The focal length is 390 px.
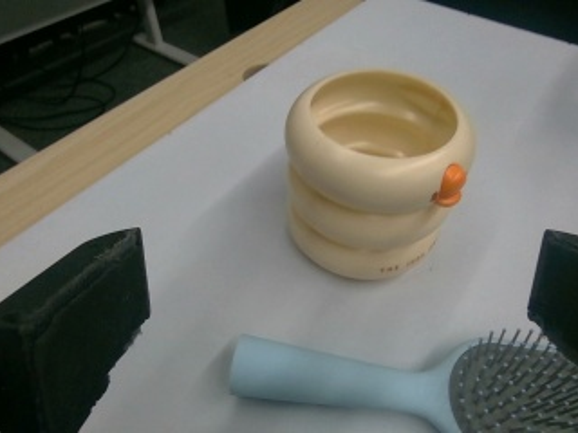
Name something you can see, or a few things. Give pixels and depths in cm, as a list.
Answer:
- cup (380, 170): 18.2 cm

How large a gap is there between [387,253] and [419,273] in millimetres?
46

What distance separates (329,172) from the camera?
0.190m

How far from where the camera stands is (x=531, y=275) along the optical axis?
0.836 ft

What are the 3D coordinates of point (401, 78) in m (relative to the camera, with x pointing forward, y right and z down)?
(0.228, 0.067, -0.082)

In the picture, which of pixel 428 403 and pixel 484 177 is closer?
pixel 428 403

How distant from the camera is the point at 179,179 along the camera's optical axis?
312mm

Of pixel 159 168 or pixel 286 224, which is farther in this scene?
pixel 159 168

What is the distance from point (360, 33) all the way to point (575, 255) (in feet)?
1.499

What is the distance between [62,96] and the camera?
151.6 cm

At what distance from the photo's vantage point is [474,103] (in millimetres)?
380

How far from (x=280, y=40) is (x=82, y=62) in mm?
1526

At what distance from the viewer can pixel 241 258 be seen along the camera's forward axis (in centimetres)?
26.4

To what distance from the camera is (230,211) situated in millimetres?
290

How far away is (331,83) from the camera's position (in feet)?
0.737

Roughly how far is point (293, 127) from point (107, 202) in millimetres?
170

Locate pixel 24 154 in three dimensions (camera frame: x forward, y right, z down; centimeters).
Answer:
(127.5, -84.9, -20.1)

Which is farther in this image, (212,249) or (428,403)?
(212,249)
